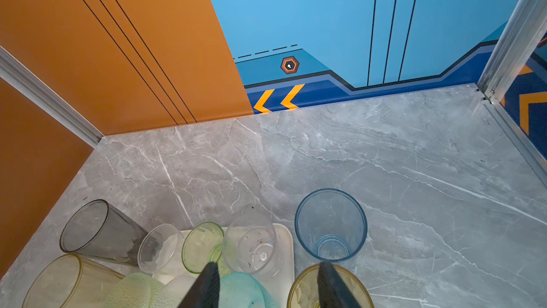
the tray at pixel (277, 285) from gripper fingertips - 30 cm
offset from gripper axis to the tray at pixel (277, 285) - 1 cm to the right and 26 cm down
